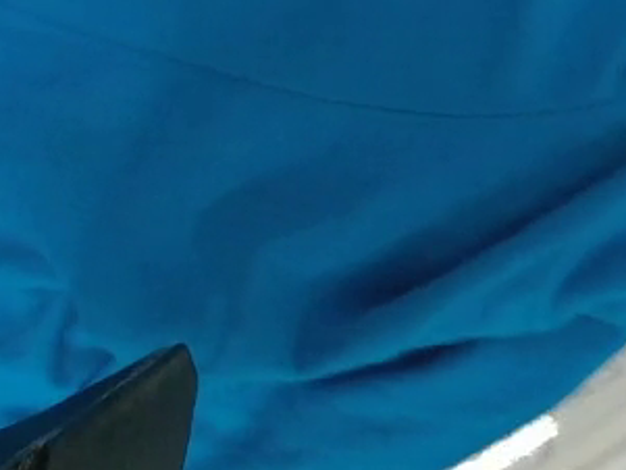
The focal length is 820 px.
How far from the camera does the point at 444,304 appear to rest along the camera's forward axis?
177mm

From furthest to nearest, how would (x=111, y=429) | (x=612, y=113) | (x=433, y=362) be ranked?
(x=433, y=362)
(x=612, y=113)
(x=111, y=429)

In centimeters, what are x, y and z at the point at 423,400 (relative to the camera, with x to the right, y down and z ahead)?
(2.8, 4.2, 20.4)

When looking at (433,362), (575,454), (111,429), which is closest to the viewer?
(111,429)

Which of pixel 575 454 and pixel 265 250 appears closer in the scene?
pixel 265 250

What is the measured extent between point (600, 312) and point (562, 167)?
0.035 meters

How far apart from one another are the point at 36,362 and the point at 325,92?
0.096 meters

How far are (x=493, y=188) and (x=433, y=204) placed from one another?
0.046 ft

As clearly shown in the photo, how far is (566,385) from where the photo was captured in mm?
206

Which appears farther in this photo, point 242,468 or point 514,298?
point 242,468

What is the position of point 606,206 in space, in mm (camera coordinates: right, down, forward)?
(64, -6, 171)

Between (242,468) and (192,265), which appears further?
(242,468)

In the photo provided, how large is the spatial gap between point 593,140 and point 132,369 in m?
0.109

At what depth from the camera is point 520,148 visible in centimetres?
18.0

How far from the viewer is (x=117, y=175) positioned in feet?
0.605

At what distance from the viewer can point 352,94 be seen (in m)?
0.184

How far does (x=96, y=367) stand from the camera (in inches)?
8.14

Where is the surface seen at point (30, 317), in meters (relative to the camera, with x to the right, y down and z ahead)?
(-0.066, 0.020, 0.201)

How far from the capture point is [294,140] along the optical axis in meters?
0.185

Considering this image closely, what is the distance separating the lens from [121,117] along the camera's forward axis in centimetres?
18.3

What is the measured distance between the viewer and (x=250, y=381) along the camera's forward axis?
0.635 ft

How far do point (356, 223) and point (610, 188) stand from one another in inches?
2.23
